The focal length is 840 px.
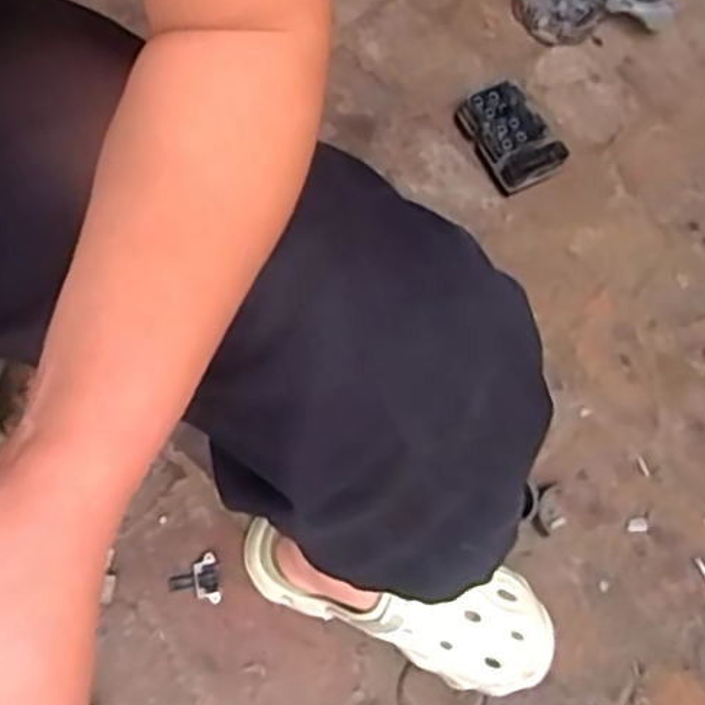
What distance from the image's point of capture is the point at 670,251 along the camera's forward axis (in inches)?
39.33

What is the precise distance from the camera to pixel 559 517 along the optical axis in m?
0.864

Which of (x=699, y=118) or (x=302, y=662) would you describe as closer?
(x=302, y=662)

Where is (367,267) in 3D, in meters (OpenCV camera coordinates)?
(0.006, -0.035, 0.339)

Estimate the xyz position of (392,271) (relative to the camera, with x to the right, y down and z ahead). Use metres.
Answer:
(0.016, -0.033, 0.342)

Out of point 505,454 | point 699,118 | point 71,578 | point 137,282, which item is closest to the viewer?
point 71,578

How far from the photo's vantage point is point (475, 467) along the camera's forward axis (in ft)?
1.219

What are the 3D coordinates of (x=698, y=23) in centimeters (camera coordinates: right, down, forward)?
(46.2, -44.4, 113.6)

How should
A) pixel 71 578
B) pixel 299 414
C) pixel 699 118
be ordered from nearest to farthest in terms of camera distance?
pixel 71 578 → pixel 299 414 → pixel 699 118

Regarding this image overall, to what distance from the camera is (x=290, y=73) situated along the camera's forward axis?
329mm

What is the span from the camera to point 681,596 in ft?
2.796

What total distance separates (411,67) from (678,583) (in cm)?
63.5

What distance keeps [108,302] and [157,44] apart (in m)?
0.123

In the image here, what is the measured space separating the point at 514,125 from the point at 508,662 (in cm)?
56.5

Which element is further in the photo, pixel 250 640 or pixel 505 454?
pixel 250 640

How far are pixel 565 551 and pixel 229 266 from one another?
0.647 meters

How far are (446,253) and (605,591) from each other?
23.21 inches

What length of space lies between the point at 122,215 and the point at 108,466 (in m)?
0.094

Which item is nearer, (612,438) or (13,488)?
(13,488)

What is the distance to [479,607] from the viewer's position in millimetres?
721

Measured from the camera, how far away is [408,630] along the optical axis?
2.296 ft

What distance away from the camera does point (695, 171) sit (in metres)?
1.046

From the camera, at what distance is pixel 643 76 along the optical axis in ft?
3.609
